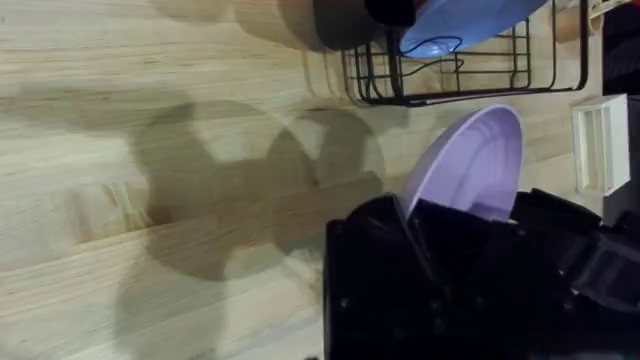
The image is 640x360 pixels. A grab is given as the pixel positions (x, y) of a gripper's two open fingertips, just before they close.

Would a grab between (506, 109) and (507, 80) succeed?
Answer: Yes

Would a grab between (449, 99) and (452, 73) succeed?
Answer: No

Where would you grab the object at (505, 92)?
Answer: [[505, 84], [505, 105]]

